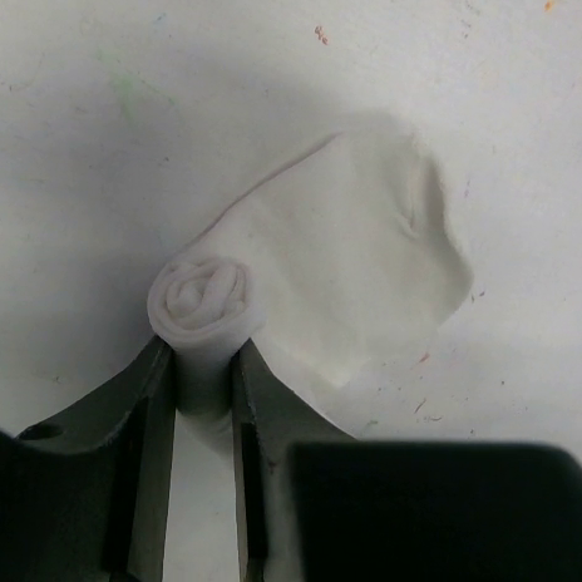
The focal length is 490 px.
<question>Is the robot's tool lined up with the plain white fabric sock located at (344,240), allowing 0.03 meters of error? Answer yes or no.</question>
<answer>no</answer>
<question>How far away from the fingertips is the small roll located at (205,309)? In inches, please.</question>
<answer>0.6 inches</answer>
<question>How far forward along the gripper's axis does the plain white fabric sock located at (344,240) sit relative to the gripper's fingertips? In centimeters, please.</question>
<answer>4.9 centimeters</answer>
